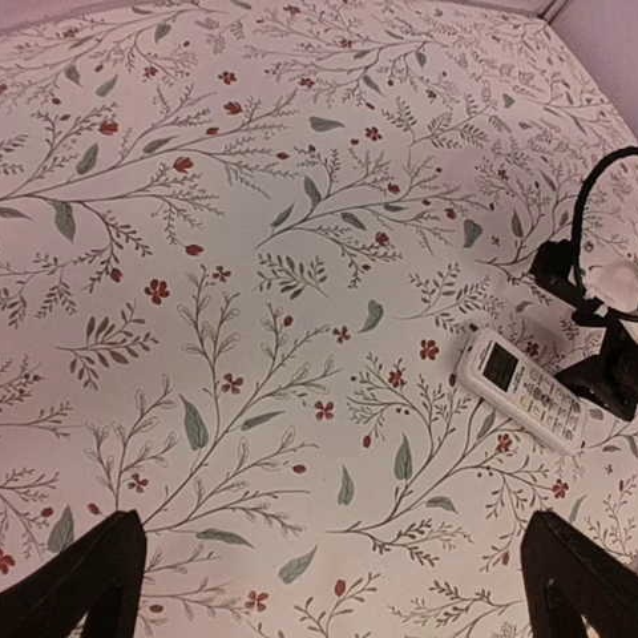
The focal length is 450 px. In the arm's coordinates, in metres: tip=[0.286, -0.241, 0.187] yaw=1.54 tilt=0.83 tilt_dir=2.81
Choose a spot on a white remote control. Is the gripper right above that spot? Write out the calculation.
White remote control: pixel (493, 368)
Going straight down, the gripper lands at: (240, 498)
Offset right in the image ≈ 0.176 m
Offset up in the image ≈ 0.089 m
Image right, in the arm's axes = (cos(yaw), sin(yaw)) = (cos(1.54), sin(1.54)) = (0.031, 1.000)
Image up, in the arm's axes = (-sin(yaw), cos(yaw)) = (-1.000, 0.031)
Move = offset right · image right + offset up · image up = 0.176 · (0.031, 1.000) + 0.089 · (-1.000, 0.031) = (-0.084, 0.179) m
Goal = tip + move = (0.286, -0.241) + (-0.084, 0.179) = (0.202, -0.062) m
Distance to move = √((-0.084)² + 0.179²) = 0.198 m
Lined up (within 0.02 m)? 0.198 ≥ 0.02, so no
